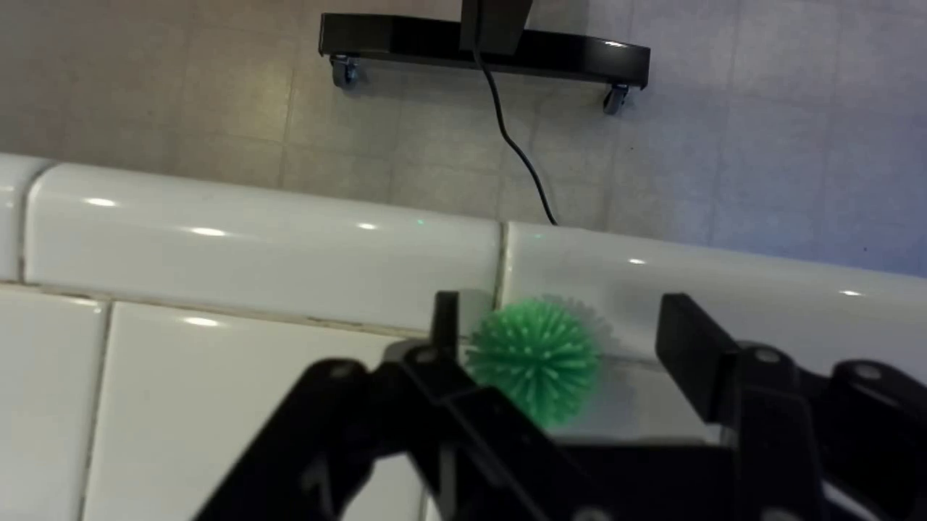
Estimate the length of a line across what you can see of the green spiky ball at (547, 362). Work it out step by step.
True span ≈ 3.7 cm
Opposite edges: (484, 317), (589, 393)
Apparent span = √((589 - 484)² + (393 - 317)²) = 130 px
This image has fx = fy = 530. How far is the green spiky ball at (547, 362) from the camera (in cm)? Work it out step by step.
Depth = focal length · true span / apparent span = 530 · 3.7 / 130 = 15.1 cm
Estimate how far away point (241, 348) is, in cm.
17.7
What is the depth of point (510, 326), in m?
0.154
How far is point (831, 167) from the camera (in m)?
1.076
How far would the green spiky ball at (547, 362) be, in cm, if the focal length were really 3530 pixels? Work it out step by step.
Depth = focal length · true span / apparent span = 3530 · 3.7 / 130 = 100.5 cm
